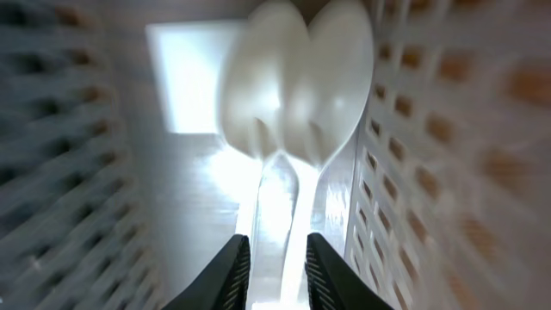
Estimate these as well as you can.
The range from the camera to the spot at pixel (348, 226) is 5.7 in.
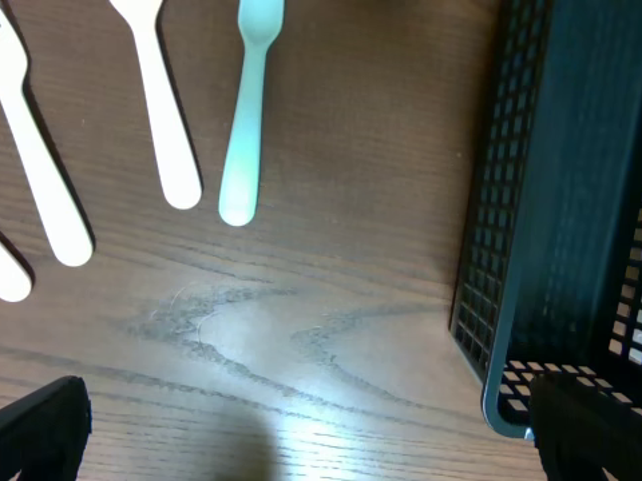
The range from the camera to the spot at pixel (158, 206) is 10.4 in.
